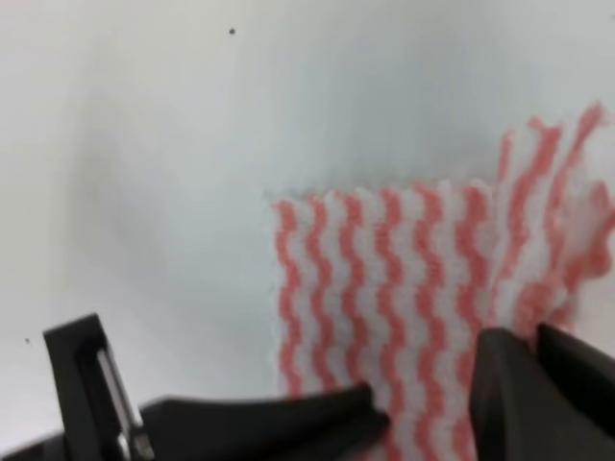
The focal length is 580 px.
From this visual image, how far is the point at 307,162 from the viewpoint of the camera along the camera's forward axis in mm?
237

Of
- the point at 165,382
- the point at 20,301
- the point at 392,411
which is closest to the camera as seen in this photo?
the point at 392,411

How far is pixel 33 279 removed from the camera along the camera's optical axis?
0.310 metres

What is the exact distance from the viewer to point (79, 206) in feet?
0.976

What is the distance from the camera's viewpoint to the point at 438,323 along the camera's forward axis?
0.205 meters

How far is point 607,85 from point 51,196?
258 millimetres

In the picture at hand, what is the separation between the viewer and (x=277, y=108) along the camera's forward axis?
24.5 centimetres

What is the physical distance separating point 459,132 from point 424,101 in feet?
0.060

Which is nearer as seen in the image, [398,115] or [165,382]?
[398,115]

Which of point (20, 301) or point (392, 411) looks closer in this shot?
point (392, 411)

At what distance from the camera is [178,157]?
0.882 feet

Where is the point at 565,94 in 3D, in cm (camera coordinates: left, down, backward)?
(-8.8, -5.0, -19.3)

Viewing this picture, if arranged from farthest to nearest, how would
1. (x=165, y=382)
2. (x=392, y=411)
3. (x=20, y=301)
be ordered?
1. (x=20, y=301)
2. (x=165, y=382)
3. (x=392, y=411)

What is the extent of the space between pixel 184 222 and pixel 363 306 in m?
0.095

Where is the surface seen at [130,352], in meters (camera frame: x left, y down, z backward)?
(0.078, 0.049, -0.275)

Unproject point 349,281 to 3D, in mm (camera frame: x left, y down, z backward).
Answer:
(-20, 13, -222)

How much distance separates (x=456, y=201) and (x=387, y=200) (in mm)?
25

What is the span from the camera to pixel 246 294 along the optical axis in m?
0.246

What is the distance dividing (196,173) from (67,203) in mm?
82

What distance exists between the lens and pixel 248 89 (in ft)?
0.829

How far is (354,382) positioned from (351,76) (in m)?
0.118

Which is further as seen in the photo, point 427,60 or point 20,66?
point 20,66

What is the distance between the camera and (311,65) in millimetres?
238
